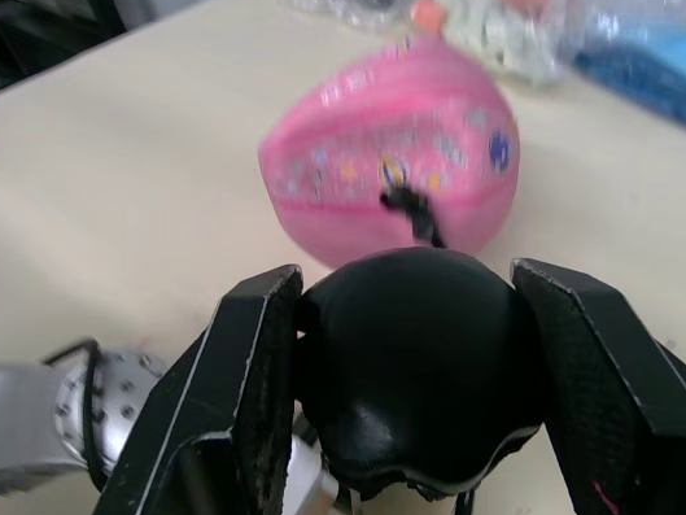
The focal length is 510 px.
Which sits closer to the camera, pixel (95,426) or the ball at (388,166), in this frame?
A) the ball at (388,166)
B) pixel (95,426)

B)

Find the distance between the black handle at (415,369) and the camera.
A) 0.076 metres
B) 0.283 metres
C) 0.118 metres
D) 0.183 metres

A)

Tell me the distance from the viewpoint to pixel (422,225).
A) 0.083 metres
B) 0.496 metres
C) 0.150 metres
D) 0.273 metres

D)

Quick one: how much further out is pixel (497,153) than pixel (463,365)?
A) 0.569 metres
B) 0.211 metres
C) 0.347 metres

B)

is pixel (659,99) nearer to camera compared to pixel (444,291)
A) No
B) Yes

A)

